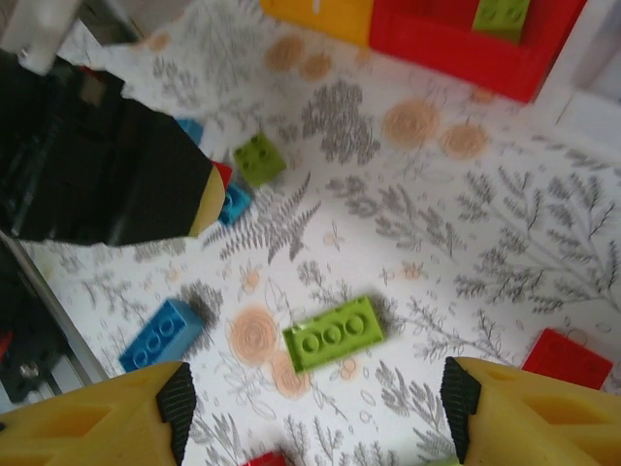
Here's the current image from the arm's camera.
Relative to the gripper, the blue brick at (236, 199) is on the left.
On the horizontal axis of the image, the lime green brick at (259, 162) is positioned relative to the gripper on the left.
